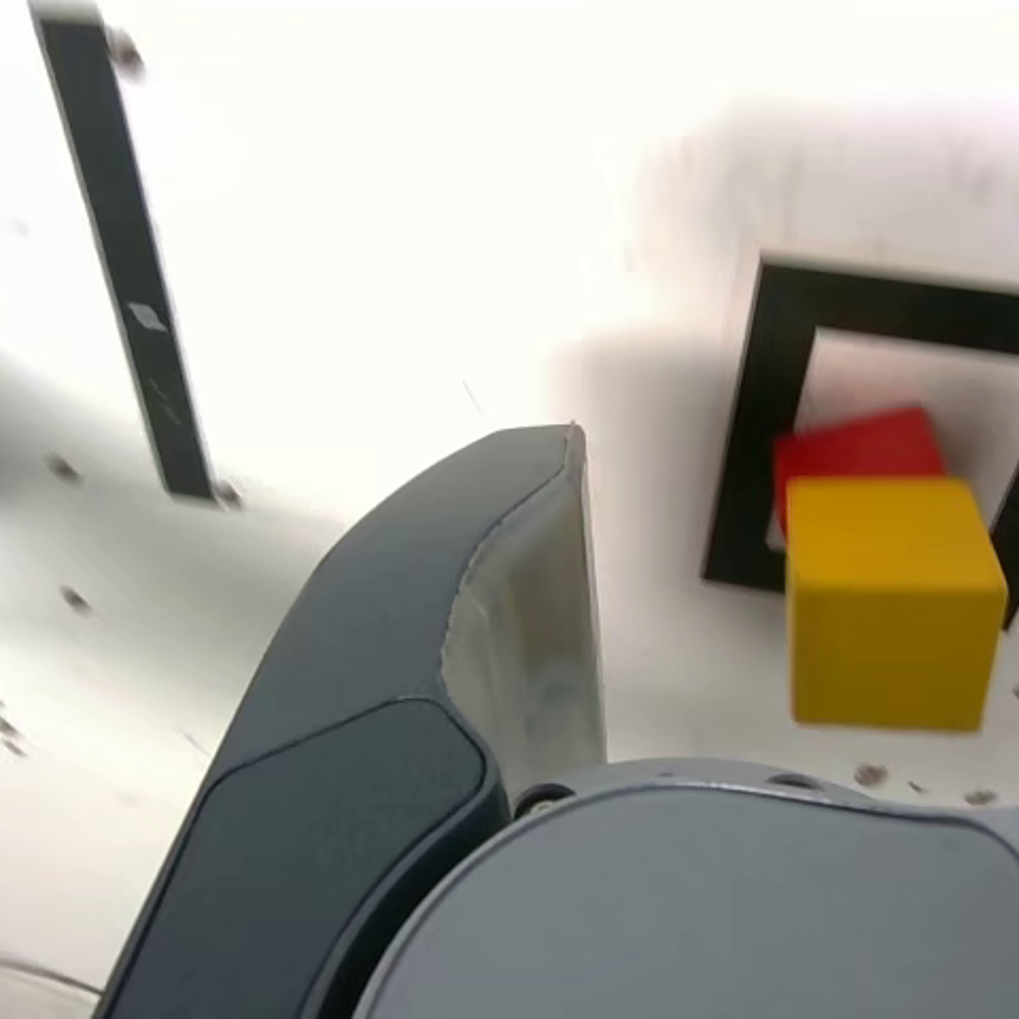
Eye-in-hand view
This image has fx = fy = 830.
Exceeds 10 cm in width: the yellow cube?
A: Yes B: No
B
